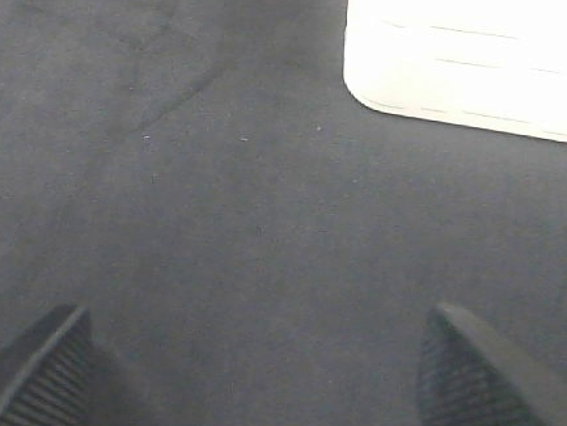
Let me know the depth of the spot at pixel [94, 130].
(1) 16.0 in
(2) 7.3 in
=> (1) 16.0 in
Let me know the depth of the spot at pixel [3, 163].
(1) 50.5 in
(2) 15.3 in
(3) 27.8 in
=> (2) 15.3 in
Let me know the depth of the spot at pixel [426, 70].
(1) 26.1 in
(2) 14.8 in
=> (2) 14.8 in
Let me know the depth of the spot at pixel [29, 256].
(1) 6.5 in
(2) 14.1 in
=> (2) 14.1 in
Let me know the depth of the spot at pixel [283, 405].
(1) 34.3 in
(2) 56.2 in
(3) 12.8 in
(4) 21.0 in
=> (3) 12.8 in
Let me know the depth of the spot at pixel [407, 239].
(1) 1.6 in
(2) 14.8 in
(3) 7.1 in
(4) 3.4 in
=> (2) 14.8 in
